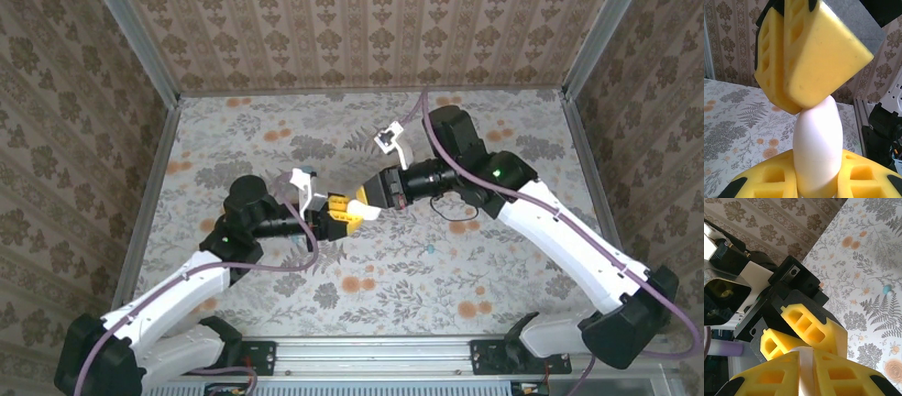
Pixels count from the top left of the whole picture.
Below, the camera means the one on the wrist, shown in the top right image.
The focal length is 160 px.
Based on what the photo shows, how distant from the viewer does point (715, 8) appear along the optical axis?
0.686m

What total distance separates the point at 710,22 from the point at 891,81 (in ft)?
2.726

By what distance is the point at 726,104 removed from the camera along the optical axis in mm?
609

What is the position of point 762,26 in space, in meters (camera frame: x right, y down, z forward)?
(-0.026, -0.046, 0.104)

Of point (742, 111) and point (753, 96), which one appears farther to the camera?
point (753, 96)

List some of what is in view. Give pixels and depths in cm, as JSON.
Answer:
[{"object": "charging case", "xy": [816, 144], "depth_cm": 6.0}]

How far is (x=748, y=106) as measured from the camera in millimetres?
615

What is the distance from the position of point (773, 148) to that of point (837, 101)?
433 millimetres

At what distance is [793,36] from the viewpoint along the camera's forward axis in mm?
71

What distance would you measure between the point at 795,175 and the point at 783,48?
0.062 metres

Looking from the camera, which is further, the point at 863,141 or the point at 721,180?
the point at 863,141

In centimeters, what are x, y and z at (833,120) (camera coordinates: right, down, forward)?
(1.3, 0.9, 6.6)

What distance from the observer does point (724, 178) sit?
36.2 centimetres

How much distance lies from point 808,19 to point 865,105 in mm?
706

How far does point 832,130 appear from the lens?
6.4 centimetres

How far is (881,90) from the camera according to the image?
70.8cm

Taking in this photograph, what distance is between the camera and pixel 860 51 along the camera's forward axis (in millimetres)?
64

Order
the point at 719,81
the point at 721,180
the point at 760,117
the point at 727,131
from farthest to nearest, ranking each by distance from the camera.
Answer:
the point at 719,81 → the point at 760,117 → the point at 727,131 → the point at 721,180
